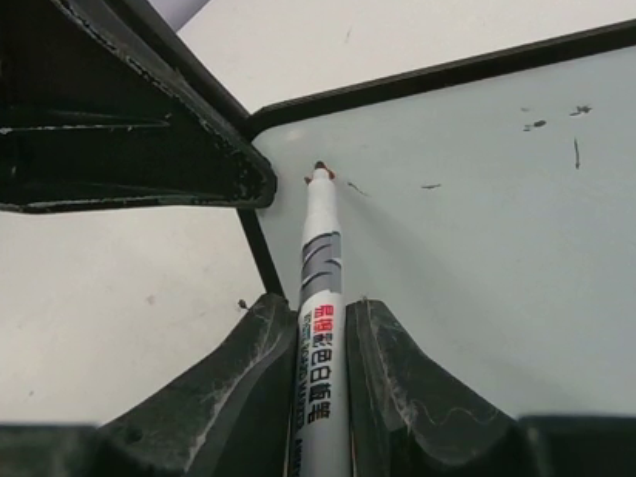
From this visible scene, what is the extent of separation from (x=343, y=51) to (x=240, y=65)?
0.097m

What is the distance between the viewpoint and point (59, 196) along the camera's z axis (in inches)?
7.43

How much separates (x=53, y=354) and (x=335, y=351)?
38.8 cm

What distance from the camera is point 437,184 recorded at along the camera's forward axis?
0.615ft

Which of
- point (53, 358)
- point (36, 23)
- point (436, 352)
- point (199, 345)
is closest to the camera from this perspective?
point (36, 23)

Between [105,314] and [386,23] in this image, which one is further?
[386,23]

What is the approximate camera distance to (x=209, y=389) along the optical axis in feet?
0.294

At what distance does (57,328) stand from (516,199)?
1.248 ft

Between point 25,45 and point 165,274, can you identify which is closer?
point 25,45

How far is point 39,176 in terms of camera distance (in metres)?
0.188

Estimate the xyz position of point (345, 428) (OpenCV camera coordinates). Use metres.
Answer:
(0.004, 0.030, 0.106)

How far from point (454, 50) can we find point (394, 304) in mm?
338

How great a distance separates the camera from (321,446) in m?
0.101

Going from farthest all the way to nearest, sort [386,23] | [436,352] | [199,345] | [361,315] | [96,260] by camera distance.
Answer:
[386,23] > [96,260] > [199,345] > [436,352] > [361,315]

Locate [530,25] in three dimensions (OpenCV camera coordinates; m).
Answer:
(0.154, -0.155, 0.480)

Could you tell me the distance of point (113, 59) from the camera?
176 mm

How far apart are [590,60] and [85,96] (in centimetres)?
13.1

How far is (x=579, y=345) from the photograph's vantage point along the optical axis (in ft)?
0.650

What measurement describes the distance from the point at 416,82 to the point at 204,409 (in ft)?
0.393

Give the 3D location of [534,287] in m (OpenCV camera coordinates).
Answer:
(0.063, 0.014, 0.194)

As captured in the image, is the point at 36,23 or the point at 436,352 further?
the point at 436,352

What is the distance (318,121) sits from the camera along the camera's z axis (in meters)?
0.188

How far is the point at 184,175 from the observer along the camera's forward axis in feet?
0.633
